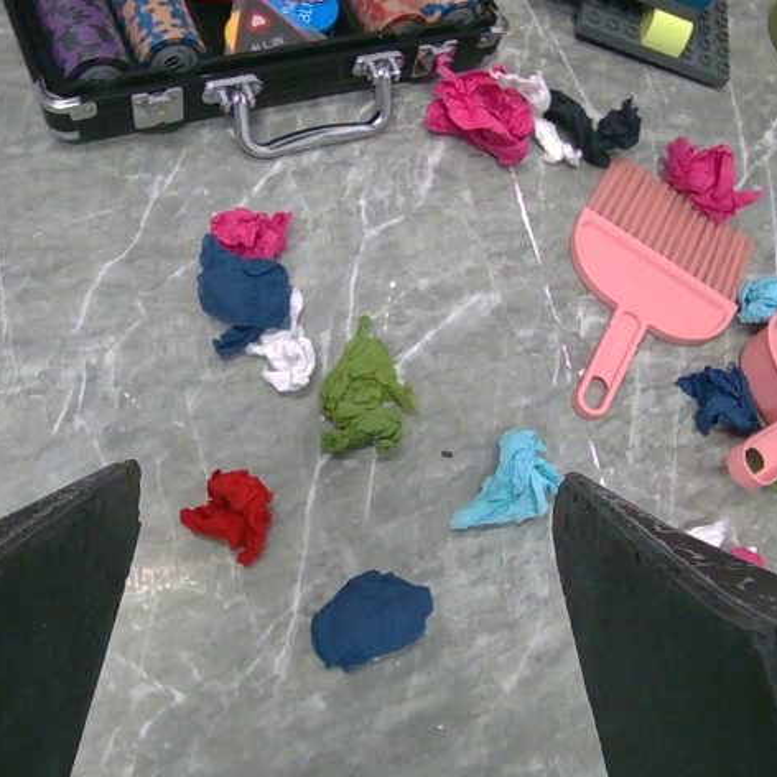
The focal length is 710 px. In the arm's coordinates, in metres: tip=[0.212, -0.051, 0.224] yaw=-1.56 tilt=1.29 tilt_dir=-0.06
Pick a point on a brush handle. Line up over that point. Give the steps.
Brush handle: at (604, 371)
Where the gripper would land: (256, 604)
Gap right in the image ≈ 0.200 m
Gap up in the image ≈ 0.145 m
Image right, in the arm's axes = (cos(yaw), sin(yaw)) = (cos(-1.56), sin(-1.56)) = (0.011, -1.000)
Image up, in the arm's axes = (-sin(yaw), cos(yaw)) = (1.000, 0.011)
Move = gap right × image right + gap up × image up = 0.200 × (0.011, -1.000) + 0.145 × (1.000, 0.011) = (0.147, -0.198) m
Goal = tip + move = (0.212, -0.051) + (0.147, -0.198) = (0.359, -0.249) m
Length of the move = √(0.147² + (-0.198)²) = 0.247 m
Lined up before the move (within 0.02 m)? 0.247 ≥ 0.02, so no
